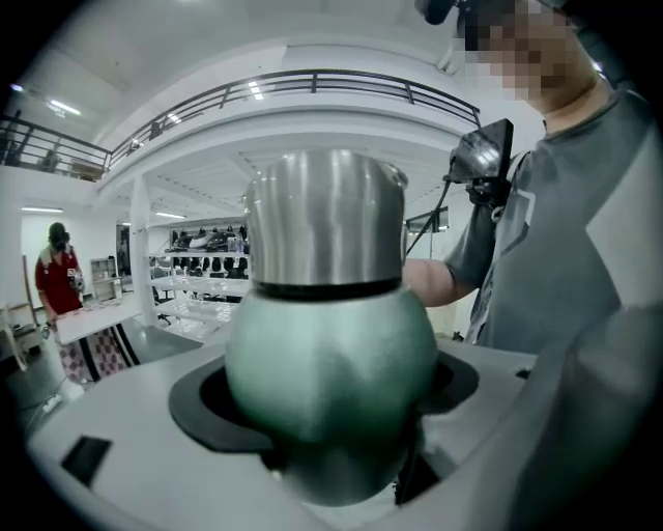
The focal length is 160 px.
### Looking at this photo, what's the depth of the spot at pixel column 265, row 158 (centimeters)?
208.5 centimeters from the camera.

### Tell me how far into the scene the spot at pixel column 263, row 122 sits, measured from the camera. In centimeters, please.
The spot at pixel column 263, row 122 sits about 124.1 centimeters away.

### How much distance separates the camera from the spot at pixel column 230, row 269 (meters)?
I'd estimate 2.147 meters.

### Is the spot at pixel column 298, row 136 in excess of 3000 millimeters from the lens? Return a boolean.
False

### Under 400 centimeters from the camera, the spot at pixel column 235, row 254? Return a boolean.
True

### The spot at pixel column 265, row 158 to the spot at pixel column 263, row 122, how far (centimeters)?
My estimate is 91.6 centimeters.

